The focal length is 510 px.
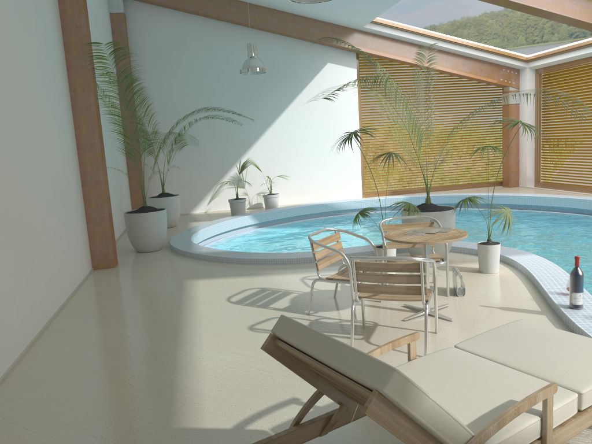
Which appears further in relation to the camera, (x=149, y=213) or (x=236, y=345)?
(x=149, y=213)

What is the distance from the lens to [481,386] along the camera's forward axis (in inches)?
90.2

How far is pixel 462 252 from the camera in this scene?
6.71 meters

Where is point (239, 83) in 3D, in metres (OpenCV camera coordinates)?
(-1.35, -3.32, 12.29)

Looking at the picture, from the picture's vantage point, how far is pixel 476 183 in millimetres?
14105

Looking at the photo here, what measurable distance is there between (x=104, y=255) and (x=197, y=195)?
5.47m

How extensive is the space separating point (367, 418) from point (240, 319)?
2.01 meters

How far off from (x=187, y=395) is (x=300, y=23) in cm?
1050

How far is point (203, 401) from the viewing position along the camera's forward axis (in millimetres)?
3229

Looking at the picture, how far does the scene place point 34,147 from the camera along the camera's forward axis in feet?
16.5

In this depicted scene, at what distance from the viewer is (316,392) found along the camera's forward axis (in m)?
2.34

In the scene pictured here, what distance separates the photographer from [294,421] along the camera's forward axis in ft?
7.51

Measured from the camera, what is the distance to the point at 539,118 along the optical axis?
13.1 meters

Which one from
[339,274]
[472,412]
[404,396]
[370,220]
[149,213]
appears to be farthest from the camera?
[370,220]

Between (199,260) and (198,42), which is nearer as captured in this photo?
(199,260)

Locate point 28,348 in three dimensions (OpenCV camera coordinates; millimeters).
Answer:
(-2241, 1063, 4296)

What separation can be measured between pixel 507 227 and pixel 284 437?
8449mm

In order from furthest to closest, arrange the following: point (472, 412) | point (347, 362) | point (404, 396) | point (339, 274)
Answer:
point (339, 274), point (472, 412), point (347, 362), point (404, 396)

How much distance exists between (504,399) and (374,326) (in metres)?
2.17

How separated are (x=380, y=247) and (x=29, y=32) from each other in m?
4.33

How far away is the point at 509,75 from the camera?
13.3 metres

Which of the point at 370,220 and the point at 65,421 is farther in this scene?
the point at 370,220

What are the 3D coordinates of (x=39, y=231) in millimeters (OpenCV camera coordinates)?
(-2465, 92, 4929)
